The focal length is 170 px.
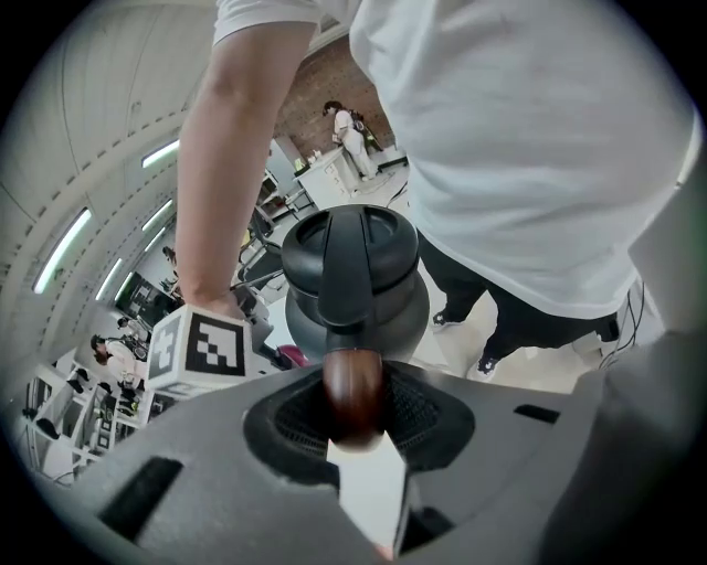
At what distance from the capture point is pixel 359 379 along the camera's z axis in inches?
2.89

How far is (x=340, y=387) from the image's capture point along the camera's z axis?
0.073 meters

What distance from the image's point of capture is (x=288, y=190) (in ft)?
9.664

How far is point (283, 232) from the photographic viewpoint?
125.41 inches

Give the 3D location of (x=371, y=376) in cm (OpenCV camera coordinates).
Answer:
(0.9, 4.7, 7.5)

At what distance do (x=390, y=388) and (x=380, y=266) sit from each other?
70 mm

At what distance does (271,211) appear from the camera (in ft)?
13.174

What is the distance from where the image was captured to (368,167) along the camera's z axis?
8.950 feet

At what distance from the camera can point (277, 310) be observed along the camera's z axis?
0.454 meters

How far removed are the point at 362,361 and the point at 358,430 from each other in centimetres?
4.4

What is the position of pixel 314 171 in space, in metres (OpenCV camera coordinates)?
(-0.570, -1.590, 2.141)

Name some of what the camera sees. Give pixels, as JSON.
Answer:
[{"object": "black kettle", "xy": [354, 270]}]

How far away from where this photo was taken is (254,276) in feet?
4.492
